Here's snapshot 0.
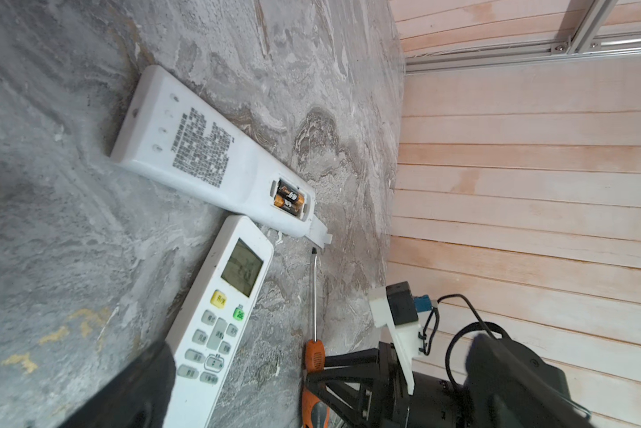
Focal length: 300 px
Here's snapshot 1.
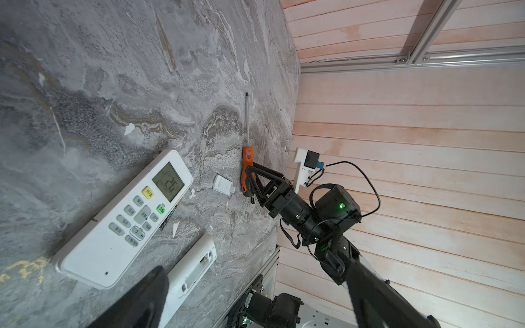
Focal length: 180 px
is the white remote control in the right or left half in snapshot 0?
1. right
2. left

2.

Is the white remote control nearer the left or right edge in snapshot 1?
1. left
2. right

1.

